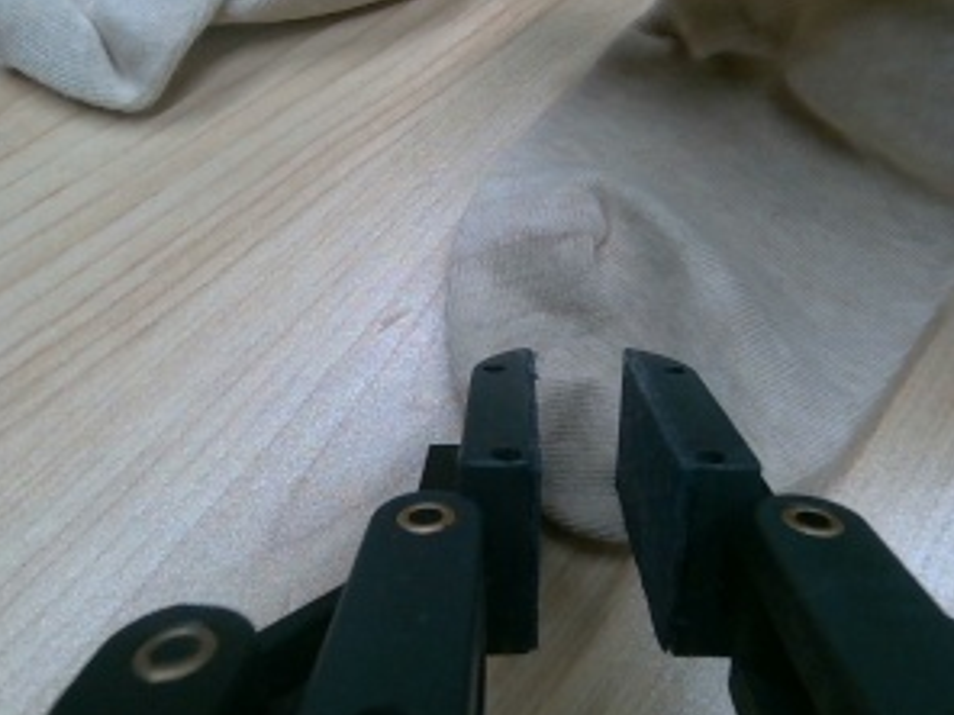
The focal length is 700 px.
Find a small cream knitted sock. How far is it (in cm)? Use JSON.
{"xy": [720, 220], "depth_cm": 13.5}
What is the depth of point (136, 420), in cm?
11.6
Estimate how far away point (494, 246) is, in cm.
12.4
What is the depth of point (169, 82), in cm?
15.2
